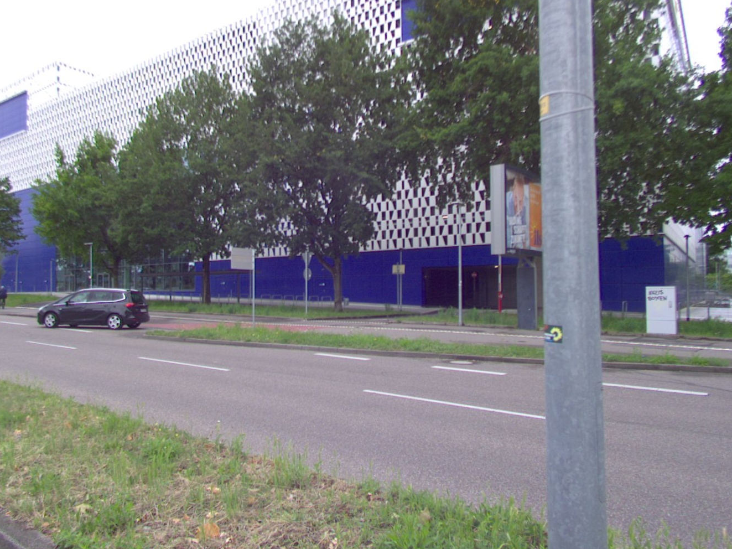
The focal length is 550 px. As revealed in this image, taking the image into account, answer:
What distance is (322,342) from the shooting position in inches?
566

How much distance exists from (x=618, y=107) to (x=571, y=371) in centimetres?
1025

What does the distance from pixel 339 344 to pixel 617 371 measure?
6.22m

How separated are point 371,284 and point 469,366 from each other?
34278 mm

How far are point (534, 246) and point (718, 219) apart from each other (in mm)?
7427

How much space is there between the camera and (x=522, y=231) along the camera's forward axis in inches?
761

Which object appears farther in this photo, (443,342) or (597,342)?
(597,342)

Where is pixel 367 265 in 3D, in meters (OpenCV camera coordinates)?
(0.02, -0.73, 46.34)

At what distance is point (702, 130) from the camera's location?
23788 millimetres

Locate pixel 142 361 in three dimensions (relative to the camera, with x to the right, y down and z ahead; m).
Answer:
(-4.71, 1.78, 11.17)

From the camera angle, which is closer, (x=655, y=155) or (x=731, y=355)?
(x=731, y=355)

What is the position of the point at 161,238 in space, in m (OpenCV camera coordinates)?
(-15.18, -2.57, 39.65)

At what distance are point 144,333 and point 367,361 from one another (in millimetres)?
11928

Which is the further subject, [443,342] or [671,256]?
[671,256]

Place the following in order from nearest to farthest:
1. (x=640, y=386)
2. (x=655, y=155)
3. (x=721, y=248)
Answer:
1. (x=640, y=386)
2. (x=655, y=155)
3. (x=721, y=248)

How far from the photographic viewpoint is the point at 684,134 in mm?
21087

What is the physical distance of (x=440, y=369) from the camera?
1097 centimetres

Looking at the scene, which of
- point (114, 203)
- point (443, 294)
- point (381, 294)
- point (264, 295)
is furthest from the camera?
point (443, 294)

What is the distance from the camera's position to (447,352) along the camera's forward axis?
1333 cm

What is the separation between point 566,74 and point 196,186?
35.7 metres

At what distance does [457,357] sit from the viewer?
42.4 ft

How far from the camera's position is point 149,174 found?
34.5 metres

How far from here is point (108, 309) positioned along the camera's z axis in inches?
823
